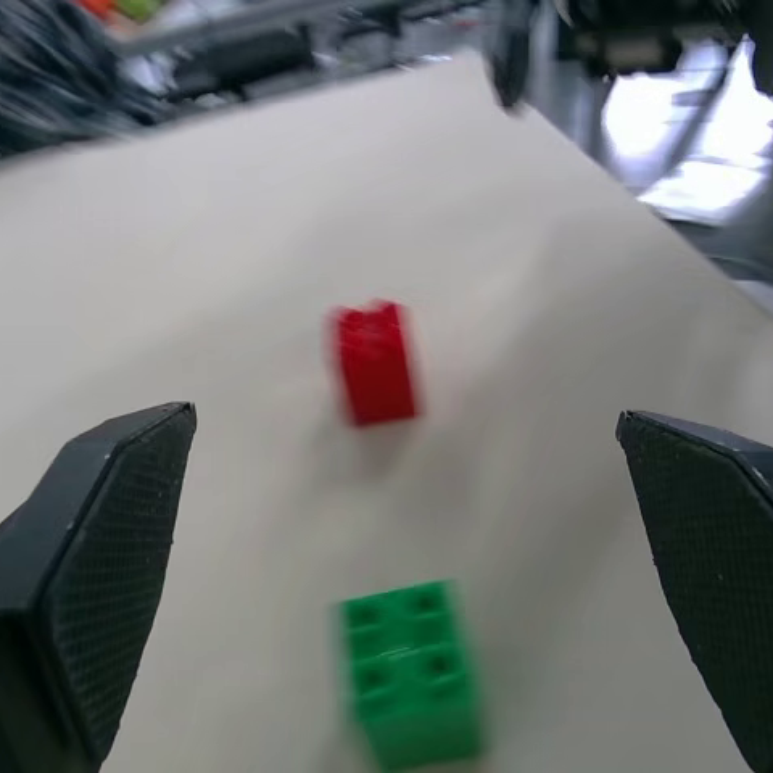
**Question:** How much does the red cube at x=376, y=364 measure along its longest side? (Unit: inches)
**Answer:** 2.0 inches.

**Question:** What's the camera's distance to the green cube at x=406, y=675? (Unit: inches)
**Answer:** 5.9 inches.

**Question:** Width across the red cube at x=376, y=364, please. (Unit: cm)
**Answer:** 2.9 centimetres.

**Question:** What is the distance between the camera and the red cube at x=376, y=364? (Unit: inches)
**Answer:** 10.1 inches.

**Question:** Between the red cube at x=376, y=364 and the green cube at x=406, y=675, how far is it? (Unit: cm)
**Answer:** 13.3 centimetres.

